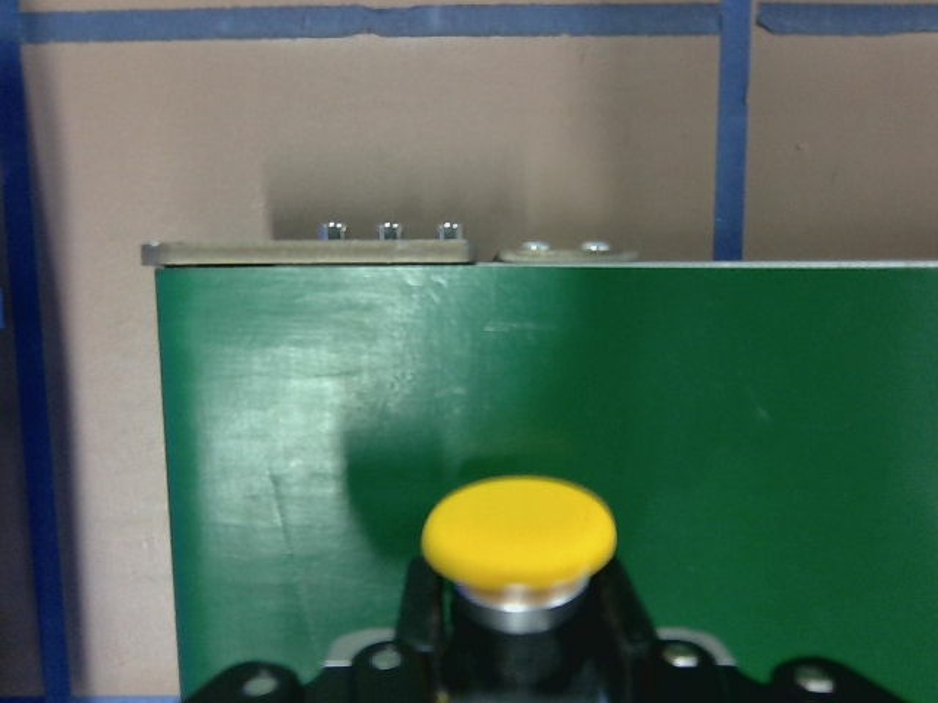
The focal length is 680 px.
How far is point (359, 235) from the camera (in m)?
0.23
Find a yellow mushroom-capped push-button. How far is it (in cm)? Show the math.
Location: (529, 533)
Opposite edges: (422, 539), (615, 529)
Size in pixels = √((615 - 422)² + (539 - 529)²) = 193 px
Physical size ≈ 4.0 cm
Depth = focal length × physical size / size in pixels = 680 × 4.0 / 193 = 14.1 cm
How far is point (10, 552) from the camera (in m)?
0.24
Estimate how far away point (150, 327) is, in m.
0.23
